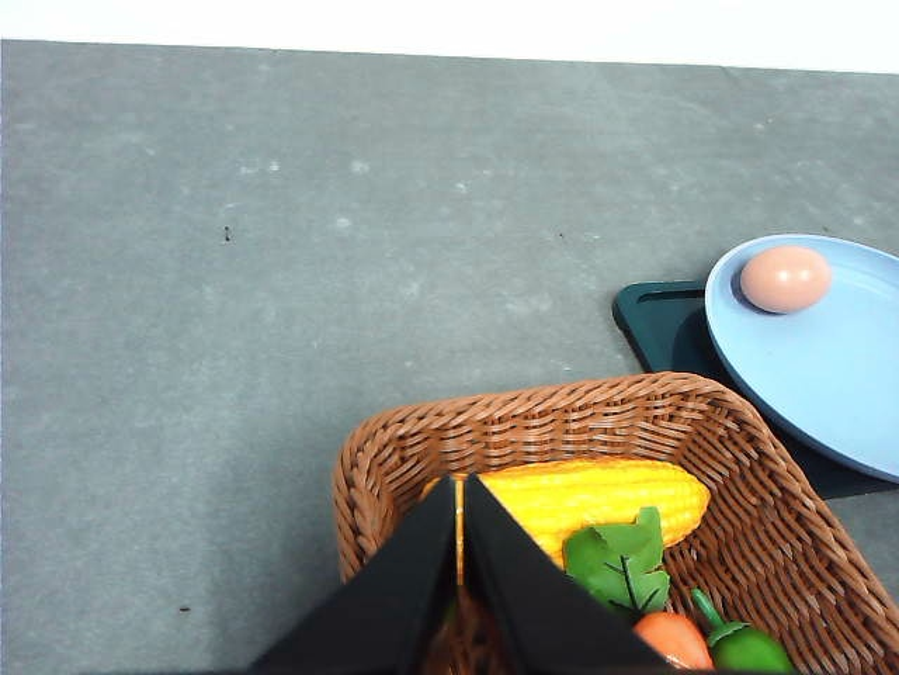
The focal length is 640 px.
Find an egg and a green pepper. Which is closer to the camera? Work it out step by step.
Egg: pixel (784, 280), depth ≈ 41.8 cm
Green pepper: pixel (738, 646), depth ≈ 24.7 cm
Compare the depths: 24.7 < 41.8
Answer: green pepper
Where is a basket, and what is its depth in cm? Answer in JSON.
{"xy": [769, 554], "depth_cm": 27.9}
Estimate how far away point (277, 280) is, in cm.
41.8
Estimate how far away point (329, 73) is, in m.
0.622
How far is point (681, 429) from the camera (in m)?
0.315
